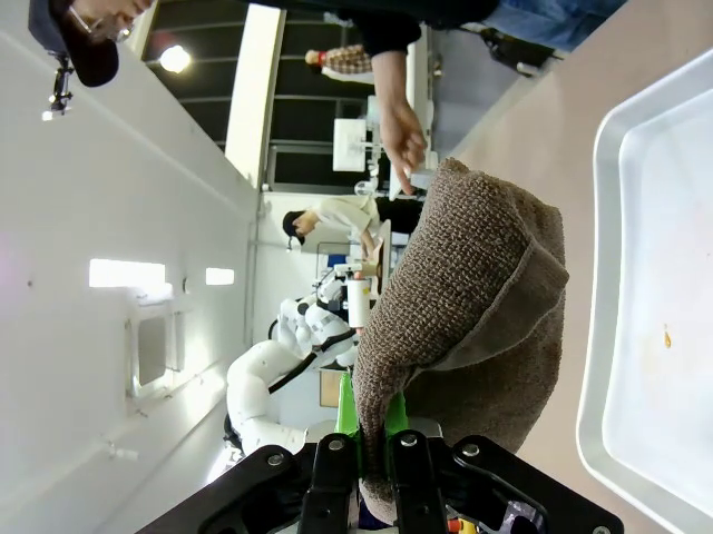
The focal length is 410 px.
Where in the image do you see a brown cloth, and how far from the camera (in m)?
[468,302], 0.113 m

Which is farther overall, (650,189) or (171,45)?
(171,45)

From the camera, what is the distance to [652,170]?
32.4cm

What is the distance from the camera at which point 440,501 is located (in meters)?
0.085

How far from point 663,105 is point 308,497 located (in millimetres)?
435

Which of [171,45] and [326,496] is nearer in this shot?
[326,496]

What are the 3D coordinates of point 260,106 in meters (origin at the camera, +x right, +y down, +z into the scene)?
(-1.203, -2.385, 5.156)

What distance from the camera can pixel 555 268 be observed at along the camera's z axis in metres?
0.119

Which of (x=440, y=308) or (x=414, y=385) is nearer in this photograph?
(x=440, y=308)

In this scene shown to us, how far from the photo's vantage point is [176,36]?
16.530 feet

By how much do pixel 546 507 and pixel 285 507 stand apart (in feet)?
0.217

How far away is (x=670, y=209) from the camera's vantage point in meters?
0.298

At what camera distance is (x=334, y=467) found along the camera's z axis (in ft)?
0.315

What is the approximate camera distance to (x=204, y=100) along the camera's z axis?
16.999 feet

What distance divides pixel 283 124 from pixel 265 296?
2.433m

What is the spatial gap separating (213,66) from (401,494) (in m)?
6.266

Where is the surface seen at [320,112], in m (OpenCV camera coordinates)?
(-0.382, -2.329, 5.342)

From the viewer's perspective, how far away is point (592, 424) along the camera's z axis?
0.412 metres
